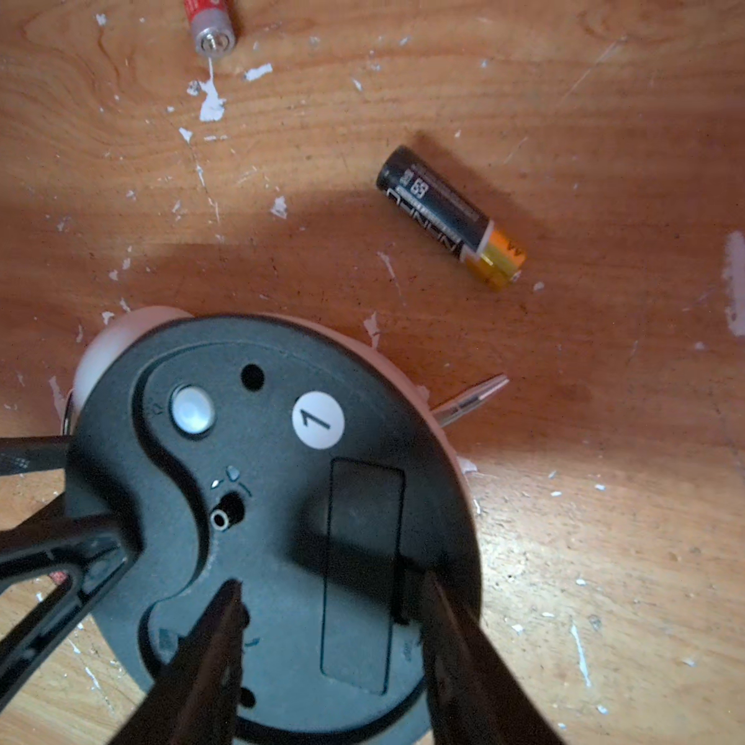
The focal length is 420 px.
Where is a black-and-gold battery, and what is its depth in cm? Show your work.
Location: (413, 184)
Edge pixels: (387, 161), (517, 277)
Size in pixels = √((517 - 387)² + (277 - 161)²) = 174 px
Real size ≈ 4.9 cm
Depth = focal length × real size / size in pixels = 420 × 4.9 / 174 = 11.8 cm
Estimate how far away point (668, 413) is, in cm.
12.2
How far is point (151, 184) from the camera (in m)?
0.164
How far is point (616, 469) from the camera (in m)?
0.128
